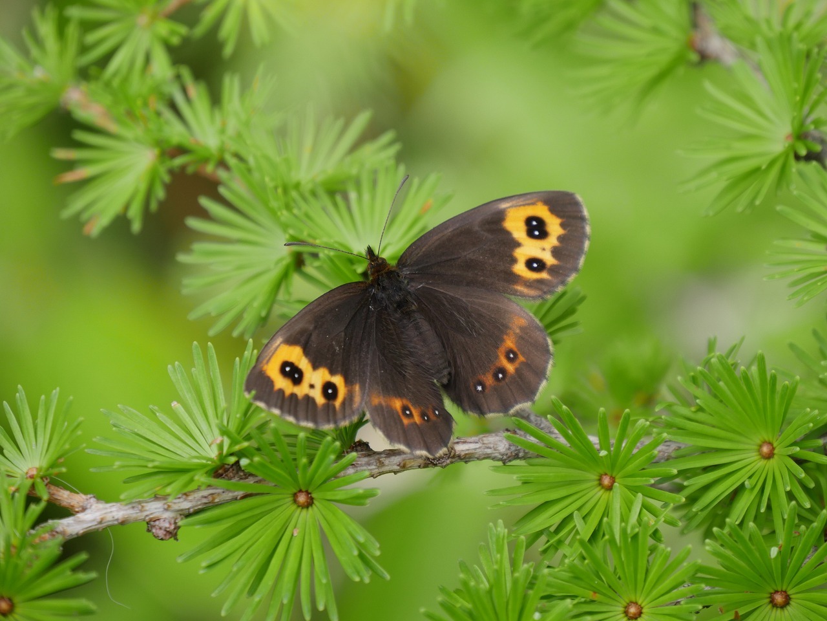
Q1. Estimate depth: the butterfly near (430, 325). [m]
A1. 0.120 m.

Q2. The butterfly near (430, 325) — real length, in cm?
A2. 4.2 cm.

